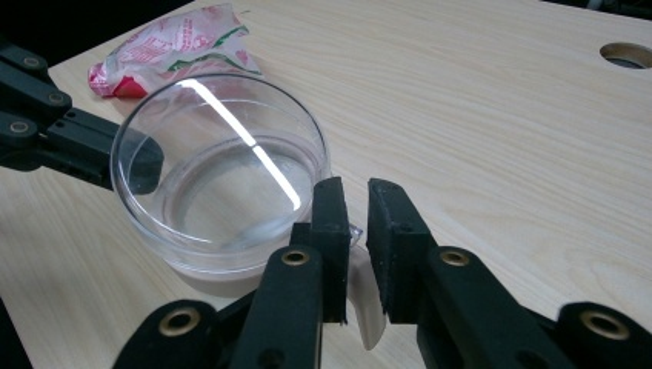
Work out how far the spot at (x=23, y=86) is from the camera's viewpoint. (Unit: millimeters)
130 mm
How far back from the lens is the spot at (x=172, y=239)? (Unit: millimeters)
113 mm
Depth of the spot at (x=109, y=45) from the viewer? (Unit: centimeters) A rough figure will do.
45 cm
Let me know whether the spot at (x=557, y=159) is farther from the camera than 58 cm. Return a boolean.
False
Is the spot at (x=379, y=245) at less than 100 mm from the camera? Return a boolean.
True
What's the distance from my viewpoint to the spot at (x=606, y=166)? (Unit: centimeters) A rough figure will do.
25 cm
